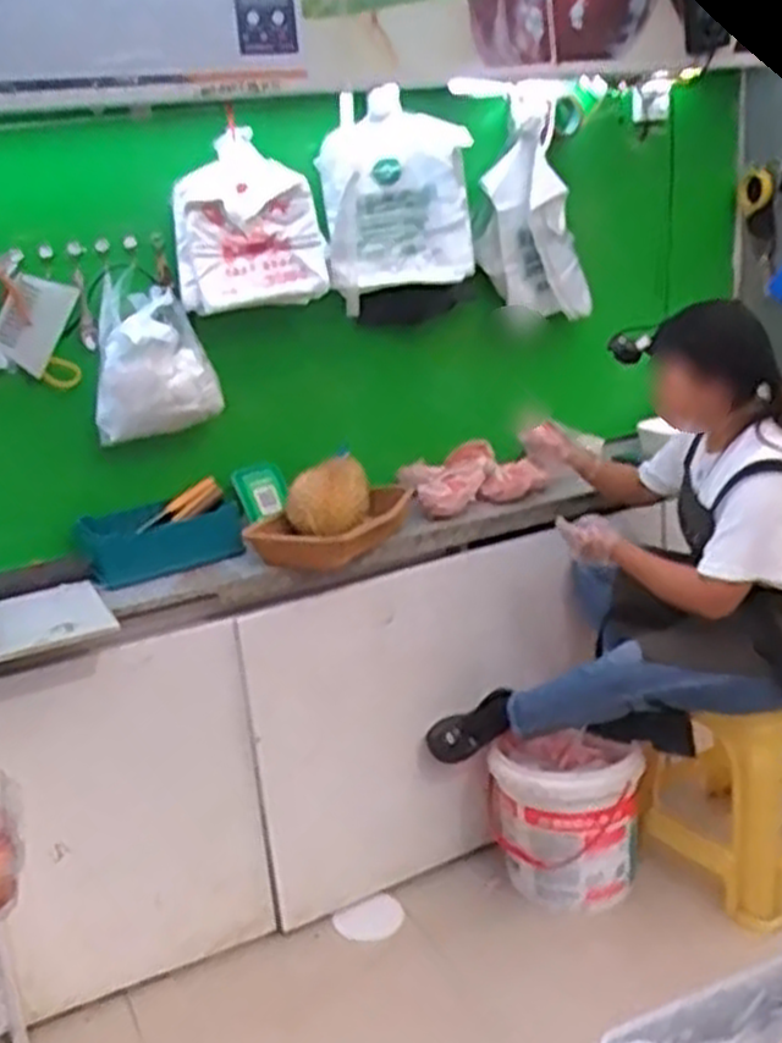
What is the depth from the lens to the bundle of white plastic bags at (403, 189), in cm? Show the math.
Opposite edges: (392, 82), (395, 324)
Actual size across the line of sight ≈ 38.7 cm
Apparent size = √((395 - 392)² + (324 - 82)²) = 242 px
Focal length ≈ 960 px
Depth = focal length · actual size / apparent size = 960 · 38.7 / 242 = 153.5 cm
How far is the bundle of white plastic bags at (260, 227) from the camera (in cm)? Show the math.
Opposite edges: (229, 114), (229, 312)
Actual size across the line of sight ≈ 29.8 cm
Apparent size = 312 - 114 = 198 px
Depth = focal length · actual size / apparent size = 960 · 29.8 / 198 = 144.5 cm
